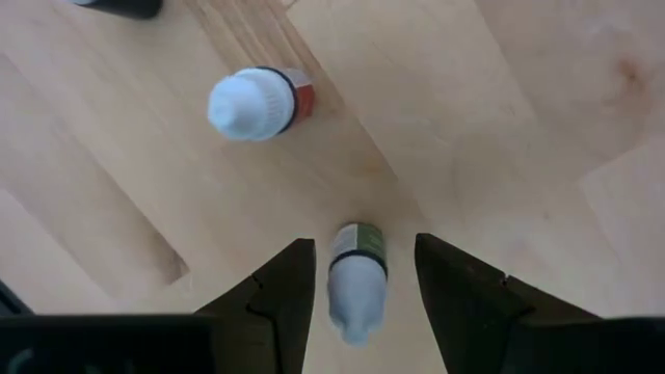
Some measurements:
<question>Tell me how far it is between pixel (17, 42) and pixel (561, 129). Measure in inches.</question>
<answer>7.6 inches</answer>
<question>What's the camera depth reading for pixel (567, 73) (inches)?</question>
<answer>3.8 inches</answer>
<question>Depth estimate for pixel (32, 197), please. Measure in inches.</question>
<answer>5.7 inches</answer>
<question>What's the distance to pixel (53, 235) from the camera position (inches)?</question>
<answer>5.9 inches</answer>
<question>I'd like the distance from the camera to pixel (561, 129). Measure in inches.</question>
<answer>4.0 inches</answer>
<question>For this image, determine the depth of pixel (481, 354). Measure in inches.</question>
<answer>2.7 inches</answer>
<question>Say whether pixel (320, 285) is located less than 4 inches from the camera that shot this.</question>
<answer>no</answer>
<question>Work out how far pixel (567, 73) is from pixel (53, 235). Measure in inches.</question>
<answer>8.2 inches</answer>
